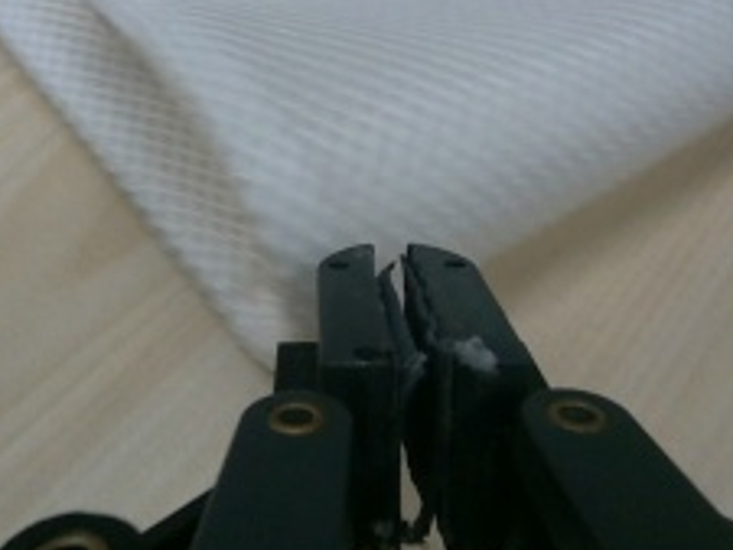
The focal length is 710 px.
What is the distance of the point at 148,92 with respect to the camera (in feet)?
0.544

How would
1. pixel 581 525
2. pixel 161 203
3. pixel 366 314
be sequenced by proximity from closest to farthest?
pixel 581 525 → pixel 366 314 → pixel 161 203

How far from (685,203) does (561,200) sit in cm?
3.5

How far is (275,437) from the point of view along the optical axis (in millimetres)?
66

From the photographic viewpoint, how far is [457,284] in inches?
3.71

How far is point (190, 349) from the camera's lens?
14.4cm

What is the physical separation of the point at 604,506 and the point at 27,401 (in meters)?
0.116

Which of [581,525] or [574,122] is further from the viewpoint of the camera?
[574,122]

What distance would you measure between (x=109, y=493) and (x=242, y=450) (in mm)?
79

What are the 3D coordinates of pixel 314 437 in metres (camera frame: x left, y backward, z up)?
(0.005, -0.066, -0.015)

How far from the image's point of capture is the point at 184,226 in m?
0.151

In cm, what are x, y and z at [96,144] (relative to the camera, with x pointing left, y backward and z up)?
(6.4, -16.3, 3.1)

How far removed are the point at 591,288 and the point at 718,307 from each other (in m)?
0.028

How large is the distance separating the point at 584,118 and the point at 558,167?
0.013 meters

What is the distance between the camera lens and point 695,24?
0.173 metres

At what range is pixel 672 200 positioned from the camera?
0.173 m

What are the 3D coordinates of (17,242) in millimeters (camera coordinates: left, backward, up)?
(76, -151, 7)

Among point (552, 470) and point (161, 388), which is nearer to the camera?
point (552, 470)

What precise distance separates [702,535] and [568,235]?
4.71 inches

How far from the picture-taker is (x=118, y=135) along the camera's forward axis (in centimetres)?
16.3

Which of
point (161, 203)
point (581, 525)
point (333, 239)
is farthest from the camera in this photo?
point (161, 203)

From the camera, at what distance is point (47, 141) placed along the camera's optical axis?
0.163 metres

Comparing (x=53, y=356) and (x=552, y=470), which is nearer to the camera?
(x=552, y=470)
